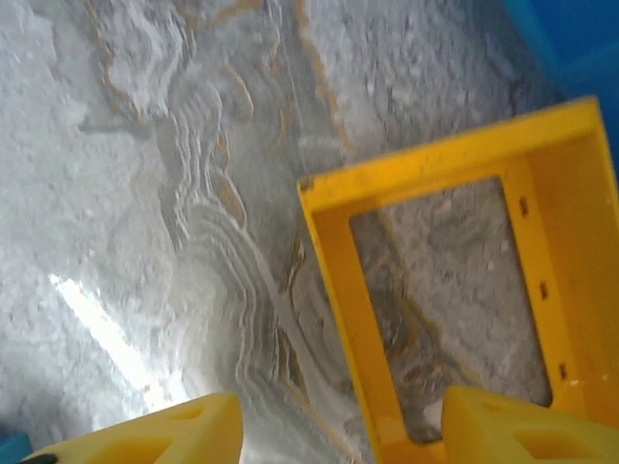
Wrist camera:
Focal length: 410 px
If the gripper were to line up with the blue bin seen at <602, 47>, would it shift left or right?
right
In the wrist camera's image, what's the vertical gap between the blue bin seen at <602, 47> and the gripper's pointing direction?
up 7.4 centimetres
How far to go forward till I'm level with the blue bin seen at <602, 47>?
1.9 centimetres
